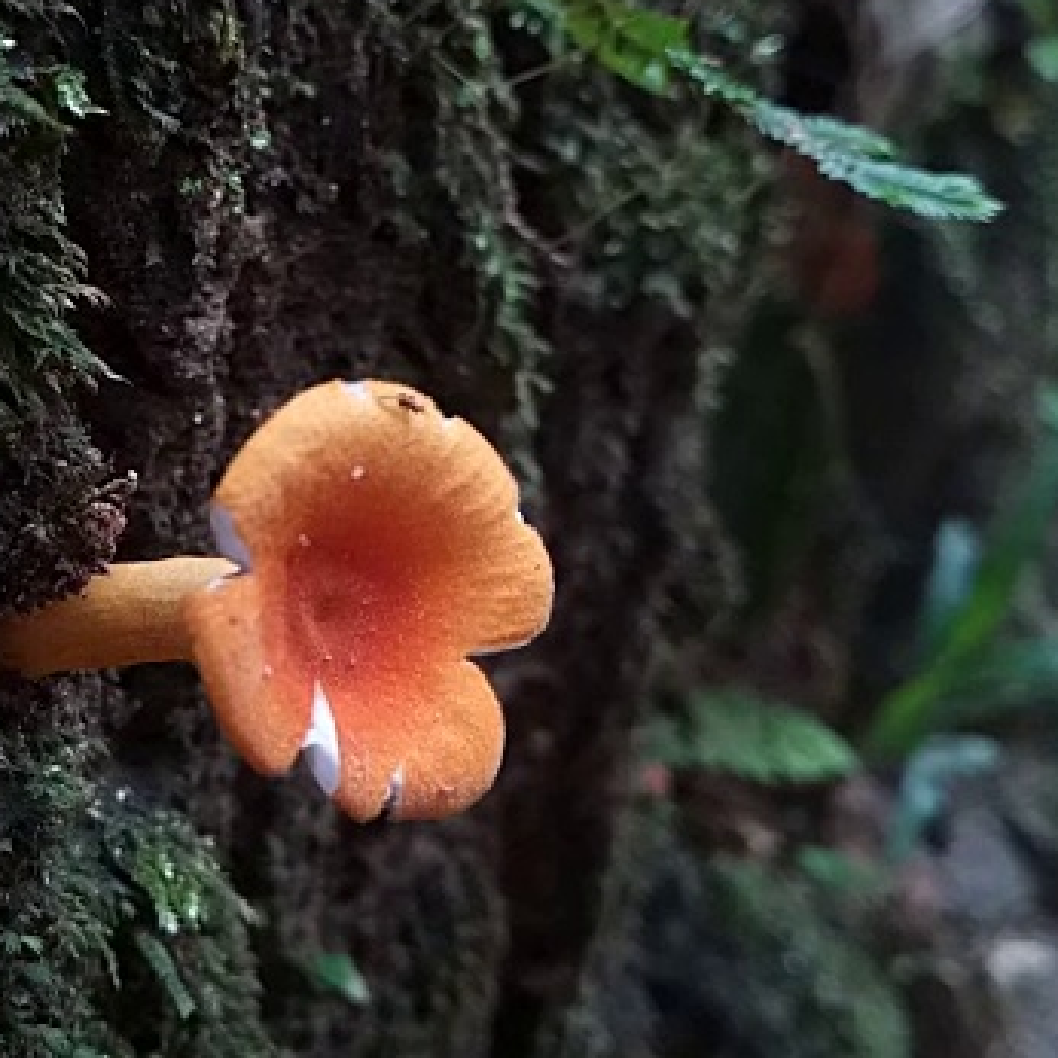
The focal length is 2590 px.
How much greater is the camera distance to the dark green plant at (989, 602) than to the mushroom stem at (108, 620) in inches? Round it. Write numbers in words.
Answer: eight inches
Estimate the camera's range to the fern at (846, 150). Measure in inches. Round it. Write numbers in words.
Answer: ten inches
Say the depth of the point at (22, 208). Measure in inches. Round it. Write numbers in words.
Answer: eight inches
